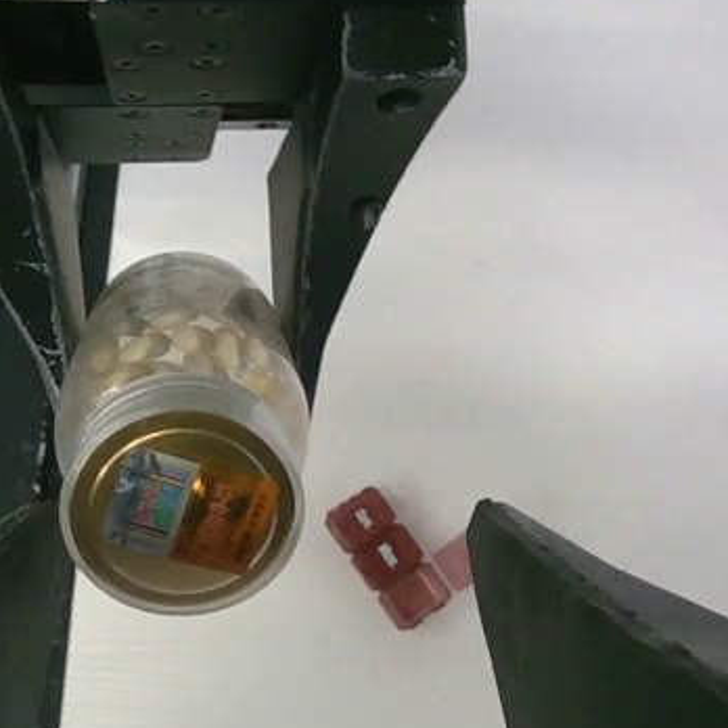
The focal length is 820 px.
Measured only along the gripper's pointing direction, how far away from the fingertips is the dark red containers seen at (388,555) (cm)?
17.6 centimeters
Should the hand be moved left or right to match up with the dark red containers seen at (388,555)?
right
